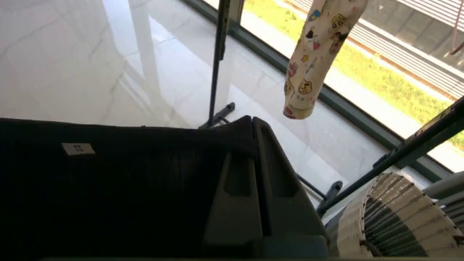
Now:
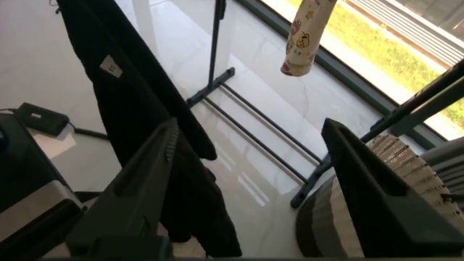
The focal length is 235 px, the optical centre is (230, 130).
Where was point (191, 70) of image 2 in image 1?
[191, 106]
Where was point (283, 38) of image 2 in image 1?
[281, 72]
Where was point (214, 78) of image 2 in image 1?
[215, 114]
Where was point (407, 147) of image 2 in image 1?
[412, 185]
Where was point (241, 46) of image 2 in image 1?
[240, 82]
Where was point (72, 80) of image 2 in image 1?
[74, 118]
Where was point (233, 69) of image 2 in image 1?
[233, 104]
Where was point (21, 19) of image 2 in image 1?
[29, 61]
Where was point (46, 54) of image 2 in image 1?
[50, 93]
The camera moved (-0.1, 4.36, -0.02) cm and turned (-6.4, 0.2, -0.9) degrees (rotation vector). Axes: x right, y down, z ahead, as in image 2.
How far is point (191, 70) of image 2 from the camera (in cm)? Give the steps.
Match in image 1: (191, 106)
Lens distortion: small
Corrected for the turn = (191, 106) rotated by (6.4, -0.2, 0.9) degrees = (190, 78)
Shift in y = 78 - 70 = 8 px, too small to triangulate
Estimated depth ≈ 125.3 cm
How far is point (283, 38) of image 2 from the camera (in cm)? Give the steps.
Match in image 1: (281, 72)
Lens distortion: small
Corrected for the turn = (281, 72) rotated by (6.4, -0.2, 0.9) degrees = (283, 44)
Shift in y = 44 - 38 = 6 px, too small to triangulate
Estimated depth ≈ 145.4 cm
